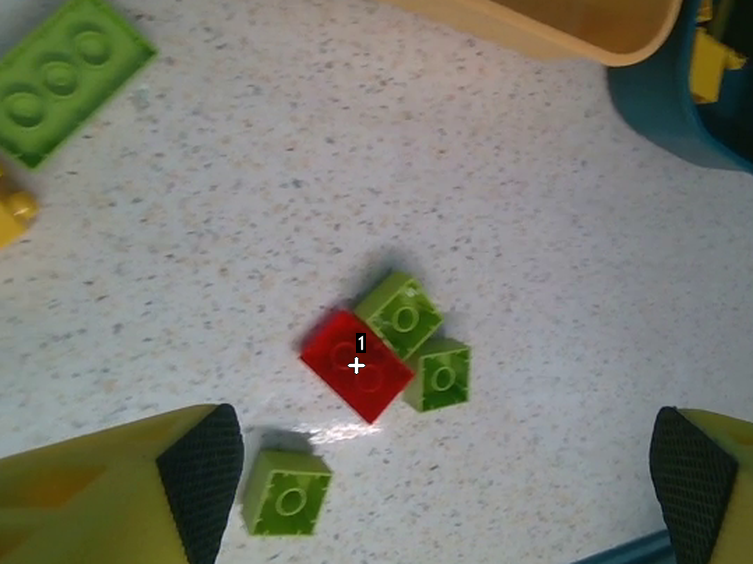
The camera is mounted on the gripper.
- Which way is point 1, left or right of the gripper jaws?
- Left
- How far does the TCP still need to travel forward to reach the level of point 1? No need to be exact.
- Approximately 5 in
